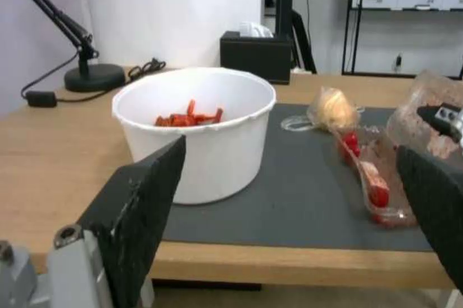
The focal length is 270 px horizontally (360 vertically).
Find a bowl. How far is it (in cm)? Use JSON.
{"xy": [196, 129], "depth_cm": 30.7}
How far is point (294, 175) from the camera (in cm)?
42.6
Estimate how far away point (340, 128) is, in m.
0.511
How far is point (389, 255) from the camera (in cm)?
31.2
